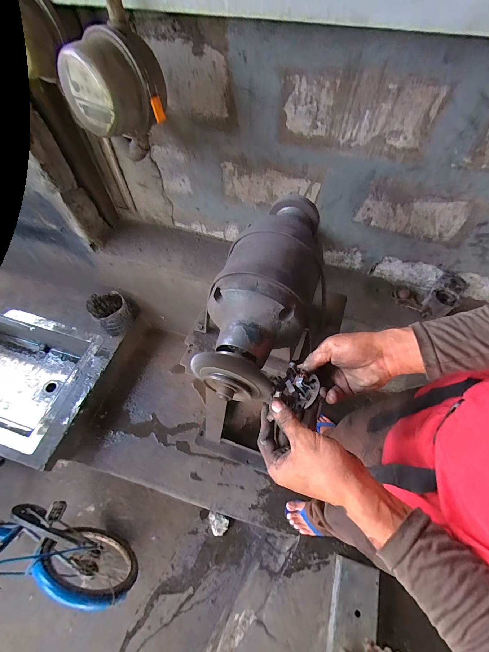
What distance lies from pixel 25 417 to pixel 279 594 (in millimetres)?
1359

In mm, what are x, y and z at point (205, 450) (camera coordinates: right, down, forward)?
(-172, 543, 1221)

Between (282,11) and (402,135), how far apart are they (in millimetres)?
360

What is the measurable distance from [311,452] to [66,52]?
762mm

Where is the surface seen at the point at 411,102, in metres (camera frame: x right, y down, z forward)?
(0.359, -0.481, 0.605)

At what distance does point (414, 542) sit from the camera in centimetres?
24.9

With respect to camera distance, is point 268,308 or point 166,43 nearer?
point 268,308

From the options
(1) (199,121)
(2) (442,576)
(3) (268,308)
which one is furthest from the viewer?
(1) (199,121)

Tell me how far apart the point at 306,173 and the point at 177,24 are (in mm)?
432

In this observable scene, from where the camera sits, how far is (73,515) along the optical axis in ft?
5.95

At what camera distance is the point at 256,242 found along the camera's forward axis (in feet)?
1.45

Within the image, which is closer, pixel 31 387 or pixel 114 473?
pixel 114 473

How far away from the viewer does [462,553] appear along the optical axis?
24.9cm

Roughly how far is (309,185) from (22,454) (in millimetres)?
1425

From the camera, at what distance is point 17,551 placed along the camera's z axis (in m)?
1.73

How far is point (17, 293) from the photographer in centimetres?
152.6

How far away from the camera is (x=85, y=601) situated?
1.25 meters

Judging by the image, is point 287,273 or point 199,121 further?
point 199,121

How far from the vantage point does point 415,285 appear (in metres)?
1.01

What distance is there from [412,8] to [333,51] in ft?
0.45

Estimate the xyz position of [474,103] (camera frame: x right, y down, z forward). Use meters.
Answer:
(0.467, -0.452, 0.571)

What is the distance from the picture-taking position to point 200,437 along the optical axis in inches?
49.08

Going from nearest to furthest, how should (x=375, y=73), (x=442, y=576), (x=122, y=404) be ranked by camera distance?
1. (x=442, y=576)
2. (x=375, y=73)
3. (x=122, y=404)
